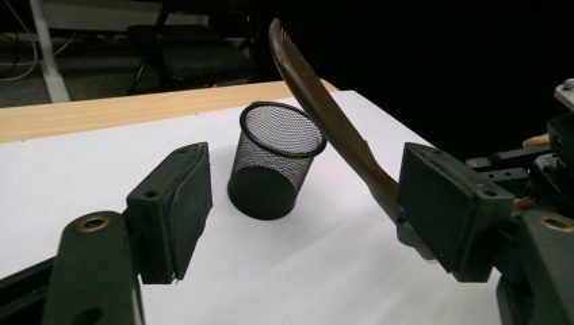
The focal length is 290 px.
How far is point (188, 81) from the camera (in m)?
1.032
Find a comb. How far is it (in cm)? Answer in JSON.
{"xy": [318, 102], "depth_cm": 14.3}
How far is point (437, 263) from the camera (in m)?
0.353
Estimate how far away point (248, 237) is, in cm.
30.5
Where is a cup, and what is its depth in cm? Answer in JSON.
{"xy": [274, 159], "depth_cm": 27.0}
